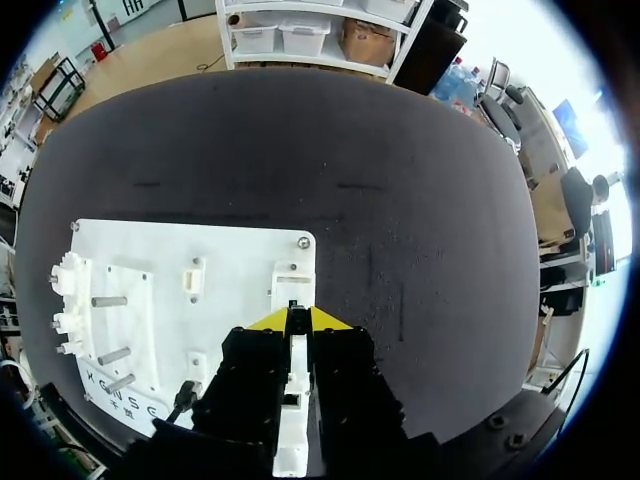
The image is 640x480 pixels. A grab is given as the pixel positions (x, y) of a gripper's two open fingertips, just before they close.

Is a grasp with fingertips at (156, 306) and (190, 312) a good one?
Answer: No

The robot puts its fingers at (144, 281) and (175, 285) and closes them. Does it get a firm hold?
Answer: No

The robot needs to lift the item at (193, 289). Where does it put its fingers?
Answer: [[177, 278], [213, 281]]

